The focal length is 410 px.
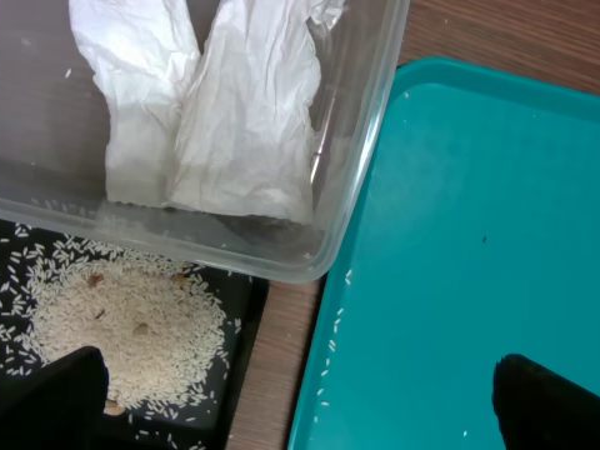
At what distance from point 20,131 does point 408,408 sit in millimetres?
346

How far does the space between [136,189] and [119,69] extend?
7.4 centimetres

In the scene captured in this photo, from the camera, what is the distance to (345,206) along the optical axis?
0.193m

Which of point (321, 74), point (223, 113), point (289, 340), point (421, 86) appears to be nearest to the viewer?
point (223, 113)

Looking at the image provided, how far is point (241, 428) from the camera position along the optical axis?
31.6 centimetres

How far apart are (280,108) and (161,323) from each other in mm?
174

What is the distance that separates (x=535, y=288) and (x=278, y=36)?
0.859ft

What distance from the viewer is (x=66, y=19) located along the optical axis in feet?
0.859

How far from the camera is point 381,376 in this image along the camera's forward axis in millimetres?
314

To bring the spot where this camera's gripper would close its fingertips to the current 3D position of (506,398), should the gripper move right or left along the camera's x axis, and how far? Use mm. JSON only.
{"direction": "right", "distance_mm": 47}

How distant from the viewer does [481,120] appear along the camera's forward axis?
0.291m

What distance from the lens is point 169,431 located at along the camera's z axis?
0.309 meters

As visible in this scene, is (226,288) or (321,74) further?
(226,288)

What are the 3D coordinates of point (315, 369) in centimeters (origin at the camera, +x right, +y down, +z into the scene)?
(1.2, 11.0, 30.8)

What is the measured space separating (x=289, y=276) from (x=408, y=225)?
0.134 m

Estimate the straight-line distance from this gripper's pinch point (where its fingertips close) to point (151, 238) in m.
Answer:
0.134

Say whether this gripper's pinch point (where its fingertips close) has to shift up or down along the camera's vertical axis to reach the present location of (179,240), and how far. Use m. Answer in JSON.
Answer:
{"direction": "up", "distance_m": 0.026}

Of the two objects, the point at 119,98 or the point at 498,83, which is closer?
the point at 119,98

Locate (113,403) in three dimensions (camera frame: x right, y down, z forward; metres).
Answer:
(-0.140, 0.133, 0.302)

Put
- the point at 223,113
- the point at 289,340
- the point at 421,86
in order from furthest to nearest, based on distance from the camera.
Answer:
the point at 289,340 > the point at 421,86 > the point at 223,113

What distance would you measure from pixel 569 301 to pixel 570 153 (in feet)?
0.377

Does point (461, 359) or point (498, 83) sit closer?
point (498, 83)

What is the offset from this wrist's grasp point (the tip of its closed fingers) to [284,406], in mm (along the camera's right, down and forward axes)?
(-12, 107, 220)

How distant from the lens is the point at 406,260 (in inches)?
11.90

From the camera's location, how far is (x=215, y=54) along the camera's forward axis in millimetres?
231

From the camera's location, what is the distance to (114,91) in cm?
25.2

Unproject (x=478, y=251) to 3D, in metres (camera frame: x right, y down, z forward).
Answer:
(0.134, 0.020, 0.304)
